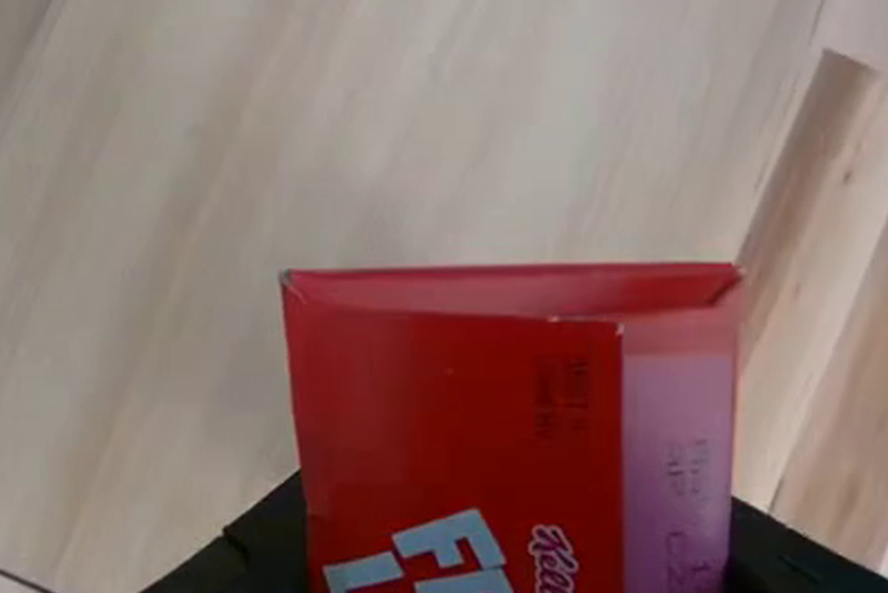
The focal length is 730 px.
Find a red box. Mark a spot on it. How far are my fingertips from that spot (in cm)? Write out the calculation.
Where the fingertips would meet: at (494, 474), depth ≈ 10.9 cm
Red box: at (511, 515), depth ≈ 6.5 cm
Ahead = object depth − fingertip depth = 6.5 − 10.9 = -4.4 cm
Right of the fingertips ≈ -0.3 cm
Down from the fingertips ≈ -0.4 cm
Total distance = √(ahead² + right² + down²) = √((-4.4)² + (-0.3)² + (-0.4)²) = 4.4 cm
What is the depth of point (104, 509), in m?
0.211
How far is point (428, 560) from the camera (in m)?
0.067
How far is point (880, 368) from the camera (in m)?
0.257
